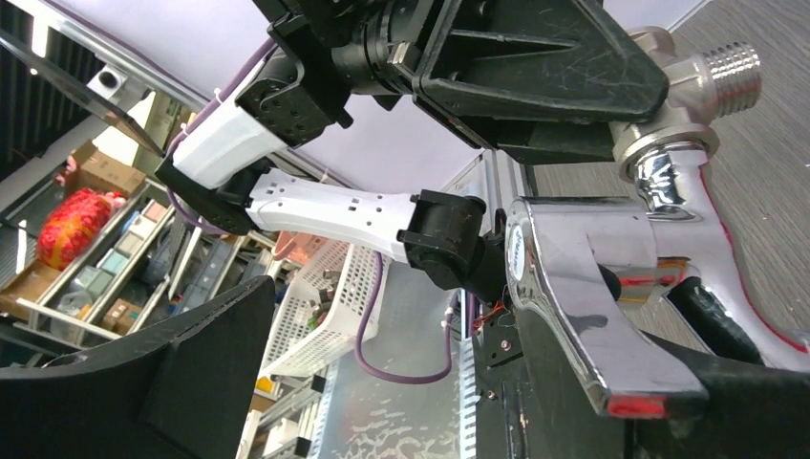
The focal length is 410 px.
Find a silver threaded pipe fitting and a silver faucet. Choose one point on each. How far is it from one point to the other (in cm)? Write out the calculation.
Silver threaded pipe fitting: pixel (733, 61), depth ≈ 11.8 cm
Silver faucet: pixel (588, 244), depth ≈ 10.4 cm
Offset across the image ≈ 7.2 cm
Depth offset = 11.8 - 10.4 = 1.4 cm
Straight-line distance = sqrt(offset across the image^2 + depth offset^2) = sqrt(7.2^2 + 1.4^2) = 7.3 cm
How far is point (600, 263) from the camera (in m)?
0.105
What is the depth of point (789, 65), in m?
0.341
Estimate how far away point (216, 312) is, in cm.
10.7
